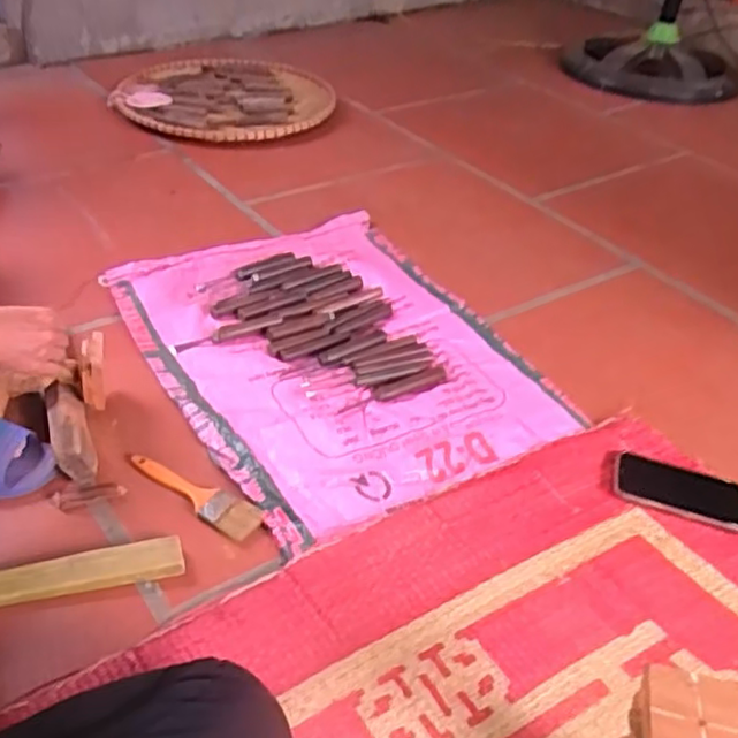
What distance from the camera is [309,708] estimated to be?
2.163ft

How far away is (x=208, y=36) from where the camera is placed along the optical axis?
200.4 centimetres

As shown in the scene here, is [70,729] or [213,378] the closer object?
[70,729]

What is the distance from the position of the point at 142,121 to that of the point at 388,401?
949 mm

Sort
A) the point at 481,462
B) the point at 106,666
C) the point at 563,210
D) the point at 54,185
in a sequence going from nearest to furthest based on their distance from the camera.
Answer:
the point at 106,666 → the point at 481,462 → the point at 54,185 → the point at 563,210

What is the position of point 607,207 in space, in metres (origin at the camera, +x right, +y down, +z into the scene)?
(0.448, -0.303, 1.530)

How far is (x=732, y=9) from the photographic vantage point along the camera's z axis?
2323 mm

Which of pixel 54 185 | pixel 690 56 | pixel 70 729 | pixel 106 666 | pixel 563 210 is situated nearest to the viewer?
pixel 70 729

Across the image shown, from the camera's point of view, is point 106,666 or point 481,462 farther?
point 481,462

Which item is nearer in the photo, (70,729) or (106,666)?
(70,729)

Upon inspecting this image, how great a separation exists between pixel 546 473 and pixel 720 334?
0.452 meters

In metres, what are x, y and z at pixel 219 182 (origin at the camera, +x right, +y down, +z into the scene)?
(-0.286, -0.344, 1.408)

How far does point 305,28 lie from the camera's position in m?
2.174

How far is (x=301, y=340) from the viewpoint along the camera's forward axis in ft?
3.506

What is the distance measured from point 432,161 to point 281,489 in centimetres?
93.7

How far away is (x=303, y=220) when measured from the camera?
1435mm

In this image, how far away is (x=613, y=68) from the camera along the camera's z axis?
2001 millimetres

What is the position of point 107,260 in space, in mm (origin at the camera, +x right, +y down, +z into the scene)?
(-424, -172, 1183)

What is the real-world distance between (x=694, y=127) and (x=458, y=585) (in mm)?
1429

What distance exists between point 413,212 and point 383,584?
86.4 cm

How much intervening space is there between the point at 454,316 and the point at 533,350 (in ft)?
0.422

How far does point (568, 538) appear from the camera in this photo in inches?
33.56

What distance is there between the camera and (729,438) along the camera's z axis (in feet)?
3.432
